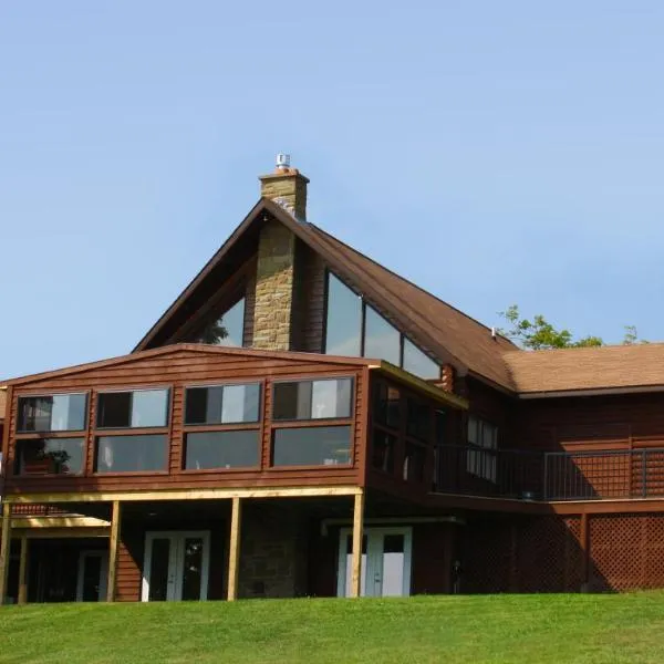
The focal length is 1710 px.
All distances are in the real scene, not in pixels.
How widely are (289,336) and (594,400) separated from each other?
6.33 meters

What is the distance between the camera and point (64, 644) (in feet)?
85.8

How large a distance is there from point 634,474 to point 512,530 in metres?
2.67

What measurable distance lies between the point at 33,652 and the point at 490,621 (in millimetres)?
6854

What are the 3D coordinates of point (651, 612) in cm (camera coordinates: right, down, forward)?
(477, 419, 2555)

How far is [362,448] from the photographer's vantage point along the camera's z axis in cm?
3009

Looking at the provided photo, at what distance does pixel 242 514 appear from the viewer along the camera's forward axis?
109 ft

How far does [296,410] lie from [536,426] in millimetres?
6612

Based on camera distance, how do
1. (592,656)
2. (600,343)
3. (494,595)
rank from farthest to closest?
(600,343) → (494,595) → (592,656)

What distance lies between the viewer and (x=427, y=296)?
3959cm

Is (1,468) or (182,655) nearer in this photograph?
(182,655)

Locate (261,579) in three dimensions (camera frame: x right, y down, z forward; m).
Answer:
(-1.39, 4.88, 33.75)

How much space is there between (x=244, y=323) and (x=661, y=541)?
9.63 meters

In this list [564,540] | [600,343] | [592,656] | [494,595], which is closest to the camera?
[592,656]

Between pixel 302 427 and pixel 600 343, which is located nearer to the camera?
pixel 302 427

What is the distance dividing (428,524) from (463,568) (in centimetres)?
129

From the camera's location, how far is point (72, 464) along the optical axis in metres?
32.9

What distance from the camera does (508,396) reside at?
35062 mm

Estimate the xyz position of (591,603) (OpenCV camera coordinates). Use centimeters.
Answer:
(405, 424, 2667)

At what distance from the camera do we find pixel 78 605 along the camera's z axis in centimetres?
3003

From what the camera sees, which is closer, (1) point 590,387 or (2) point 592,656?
(2) point 592,656

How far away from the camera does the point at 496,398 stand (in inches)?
1395

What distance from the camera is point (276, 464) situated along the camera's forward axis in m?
30.9
